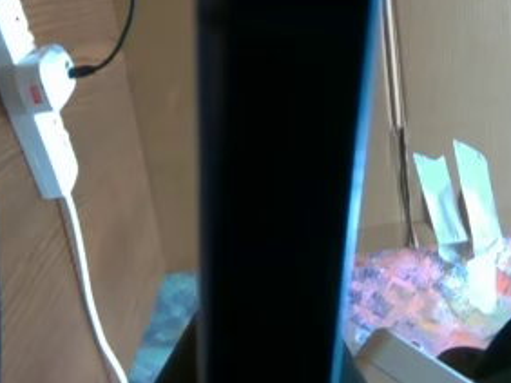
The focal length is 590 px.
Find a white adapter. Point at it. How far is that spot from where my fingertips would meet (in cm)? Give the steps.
Where the fingertips would meet: pixel (233, 338), depth ≈ 9.5 cm
White adapter: pixel (29, 68), depth ≈ 51.2 cm
Ahead = object depth - fingertip depth = 51.2 - 9.5 = 41.7 cm
Right of the fingertips ≈ -18.1 cm
Down from the fingertips ≈ -8.7 cm
Total distance = sqrt(ahead^2 + right^2 + down^2) = sqrt(41.7^2 + (-18.1)^2 + (-8.7)^2) = 46.3 cm
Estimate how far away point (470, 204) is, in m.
1.03
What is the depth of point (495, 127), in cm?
99.7
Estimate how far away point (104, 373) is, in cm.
69.1
